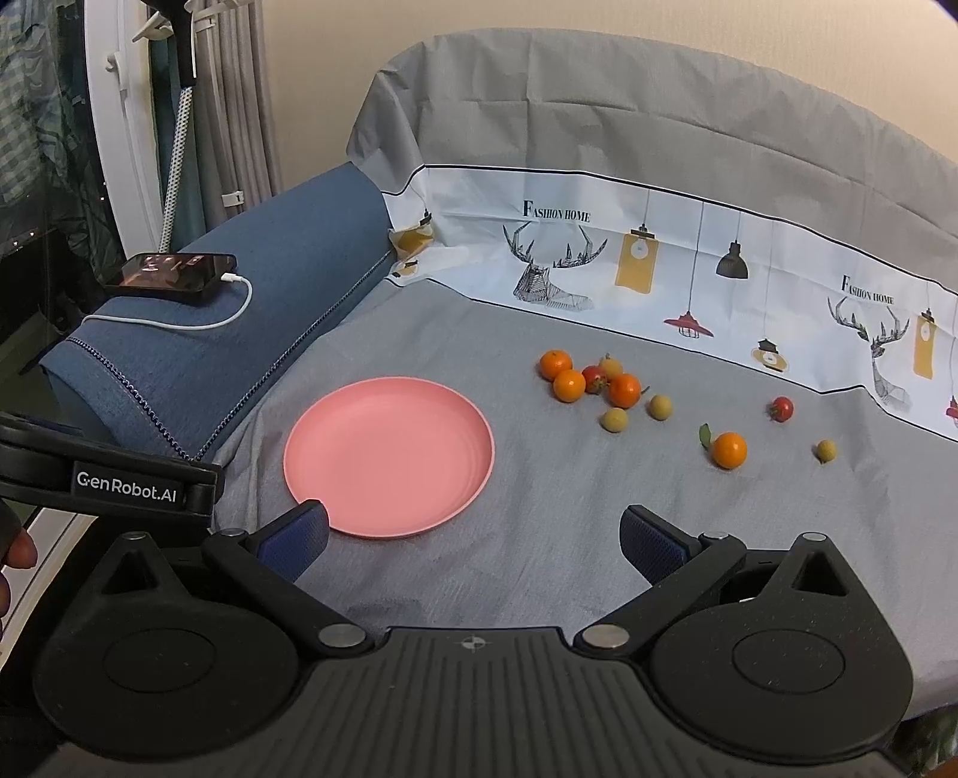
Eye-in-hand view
If a printed copy of the photo were rotated by 180 degrees once, where would the leaf be, left or right?

left

Starting from the centre of the picture, which direction leads toward the leaf, right or left?

right

